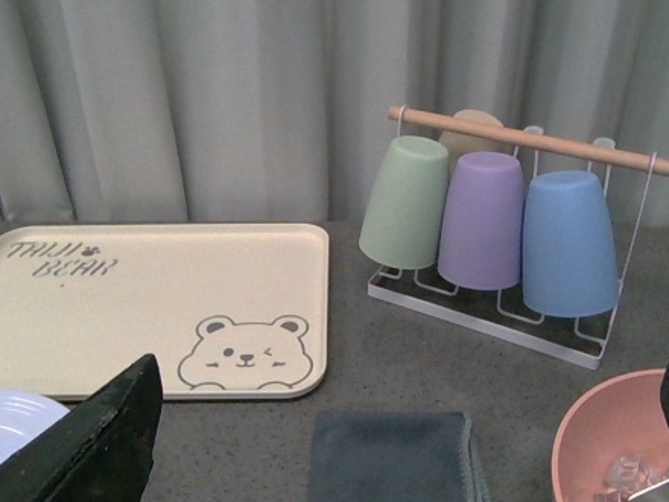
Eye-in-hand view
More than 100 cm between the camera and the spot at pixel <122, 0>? No.
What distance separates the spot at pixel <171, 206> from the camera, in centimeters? Roughly 75.7 cm.
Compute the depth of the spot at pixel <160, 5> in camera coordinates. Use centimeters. Roughly 63.9 cm.
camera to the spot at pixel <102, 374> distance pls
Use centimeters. Roughly 53.5 cm.
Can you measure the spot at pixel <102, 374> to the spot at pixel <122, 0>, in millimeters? Roughly 374 mm.
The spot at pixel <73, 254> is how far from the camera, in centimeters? Roughly 71.0 cm.
